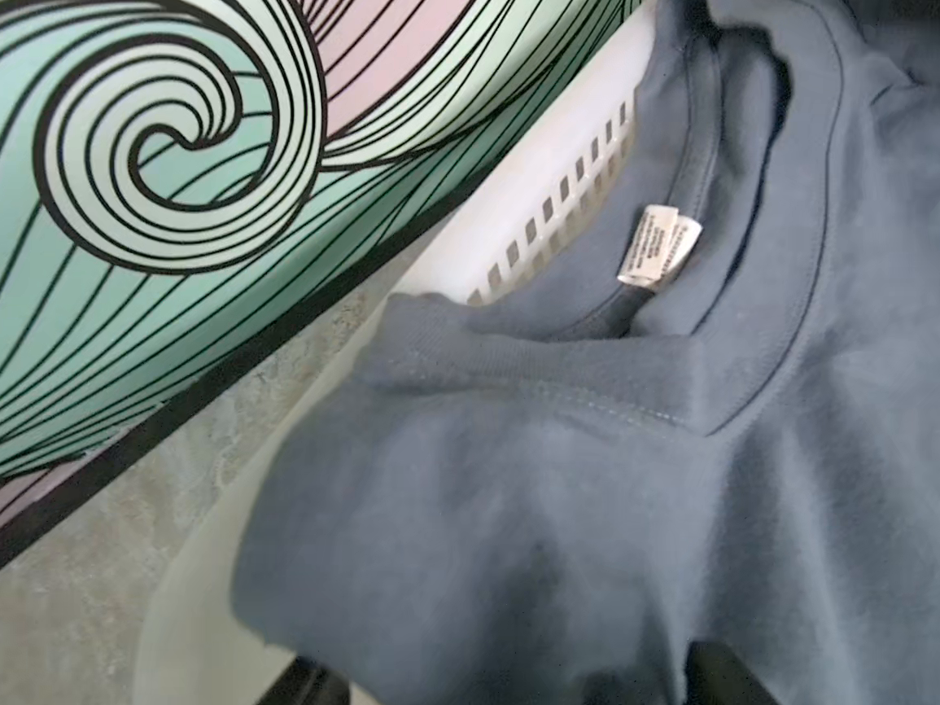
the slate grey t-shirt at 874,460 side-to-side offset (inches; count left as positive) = -3.5
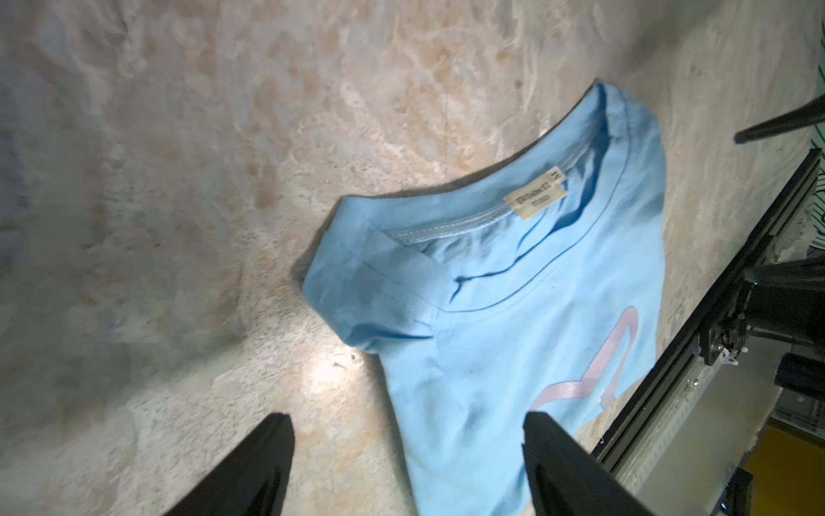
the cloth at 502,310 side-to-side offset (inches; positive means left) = -2.1
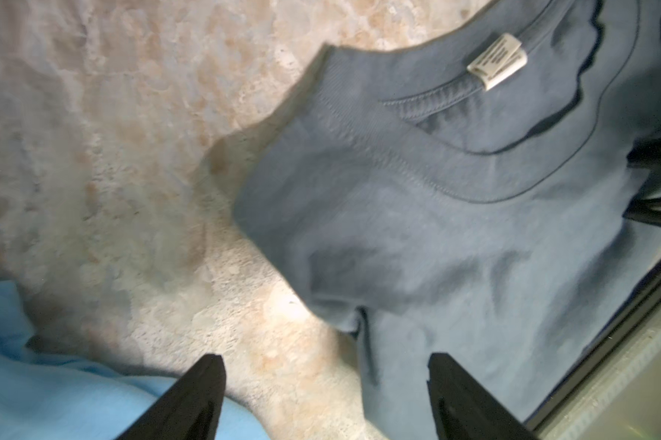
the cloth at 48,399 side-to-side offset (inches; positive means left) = 4.2
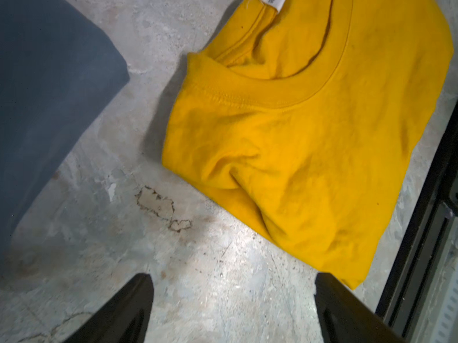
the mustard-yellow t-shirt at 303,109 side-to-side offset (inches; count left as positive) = -2.2
